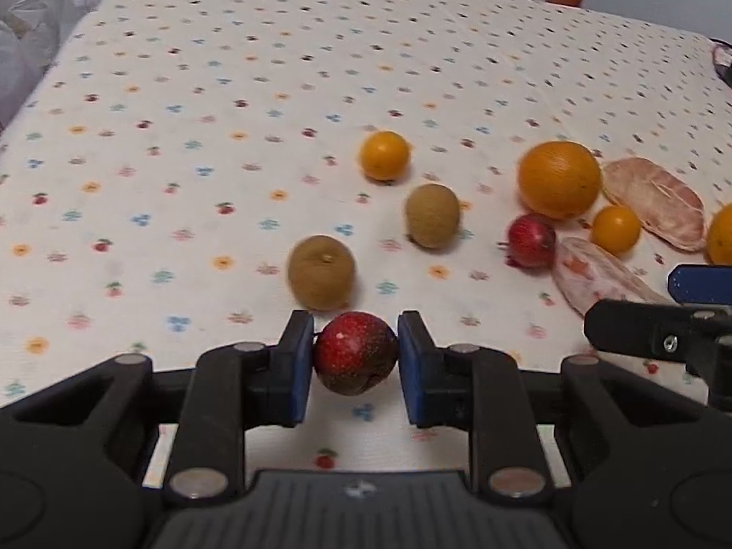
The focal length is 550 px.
- Determine whether the kiwi at pixel (321,269) is narrower than 10 mm.
a. No
b. Yes
- a.
- I'd like the distance from the camera to the red fruit at pixel (528,236).
a. 122 mm
b. 66 mm
c. 226 mm
- c.
- Find the real distance, not the image one, between the kiwi at pixel (321,269) and the red fruit at pixel (528,236).
a. 44 mm
b. 93 mm
- b.
- Which is farther away in this picture, the kiwi at pixel (321,269) or the flower-print cloth?
a. the flower-print cloth
b. the kiwi
- a.
